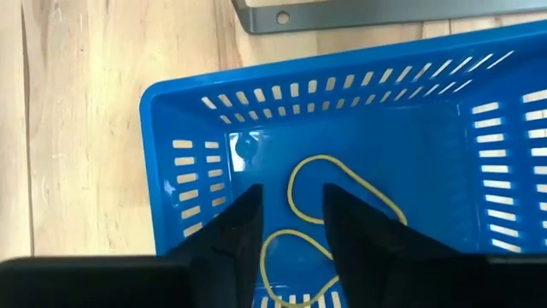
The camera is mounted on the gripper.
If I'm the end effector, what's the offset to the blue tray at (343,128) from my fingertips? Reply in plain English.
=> About 26 millimetres right, 16 millimetres up and 44 millimetres forward.
